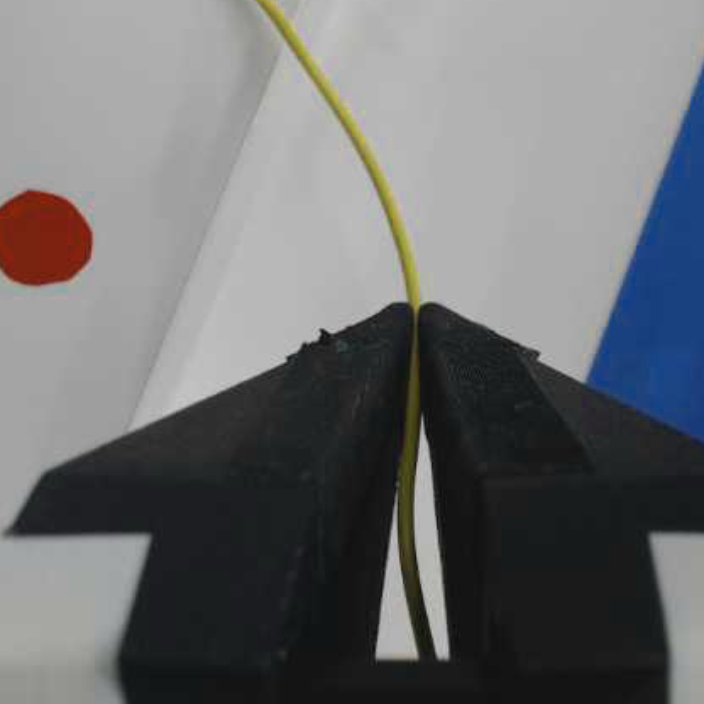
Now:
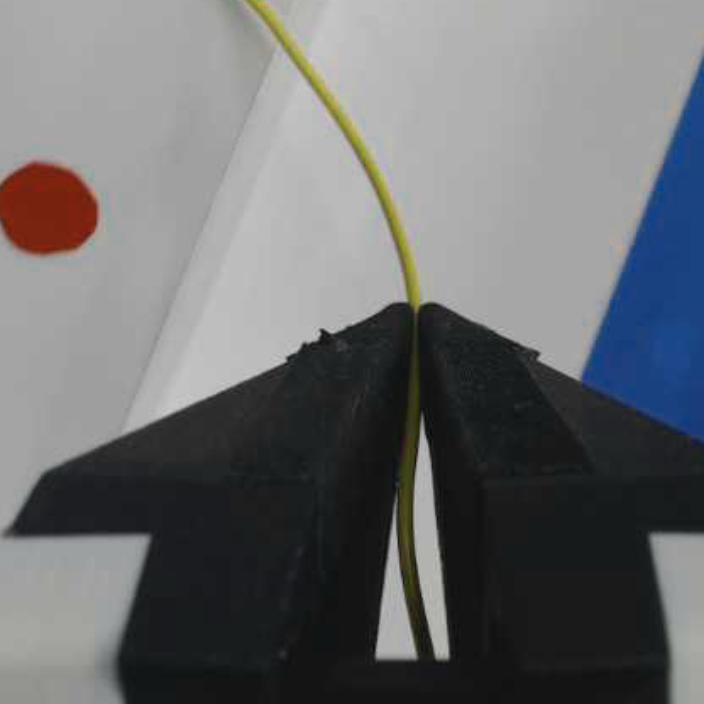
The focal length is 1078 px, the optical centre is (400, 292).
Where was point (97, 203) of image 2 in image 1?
[91, 230]
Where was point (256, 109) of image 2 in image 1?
[252, 127]
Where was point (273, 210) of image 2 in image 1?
[270, 229]
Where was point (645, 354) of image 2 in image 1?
[646, 368]
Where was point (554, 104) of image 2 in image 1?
[552, 117]
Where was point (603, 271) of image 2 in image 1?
[603, 285]
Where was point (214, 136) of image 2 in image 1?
[210, 157]
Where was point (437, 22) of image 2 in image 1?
[434, 36]
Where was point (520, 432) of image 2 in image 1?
on the gripper
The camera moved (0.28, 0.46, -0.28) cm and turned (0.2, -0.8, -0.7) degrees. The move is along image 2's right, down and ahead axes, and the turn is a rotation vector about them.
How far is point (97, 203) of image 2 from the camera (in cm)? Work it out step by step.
Match in image 1: (91, 230)
Lens distortion: small
With the camera's turn undone = (91, 230) rotated by (-0.2, 0.8, 0.7) degrees = (108, 230)
Shift in y = 230 - 203 = 27 px
Pixels from centre = 230 - 292 = -62 px
Depth = (focal length × move down - pixels from centre × move ahead) / shift = (1078 × 0.46 - (-62) × (-0.28)) / 27 = (495.88 - 17.36) / 27 = 478.52 / 27 = 17.7 cm
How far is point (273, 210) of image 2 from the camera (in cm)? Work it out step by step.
Match in image 1: (270, 229)
Lens distortion: small
With the camera's turn undone = (270, 229) rotated by (-0.2, 0.8, 0.7) degrees = (286, 231)
Shift in y = 231 - 210 = 21 px
Pixels from centre = 231 - 292 = -61 px
Depth = (focal length × move down - pixels from centre × move ahead) / shift = (1078 × 0.46 - (-61) × (-0.28)) / 21 = (495.88 - 17.08) / 21 = 478.8 / 21 = 22.8 cm
